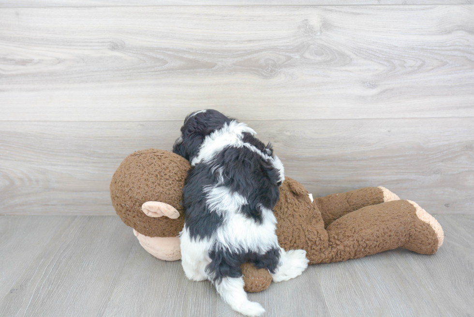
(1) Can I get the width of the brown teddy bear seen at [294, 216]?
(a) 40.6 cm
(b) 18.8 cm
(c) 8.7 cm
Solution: (b)
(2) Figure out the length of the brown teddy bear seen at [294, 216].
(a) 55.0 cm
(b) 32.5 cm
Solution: (a)
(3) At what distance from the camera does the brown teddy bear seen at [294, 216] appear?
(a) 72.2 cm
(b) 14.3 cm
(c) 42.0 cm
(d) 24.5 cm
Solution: (a)
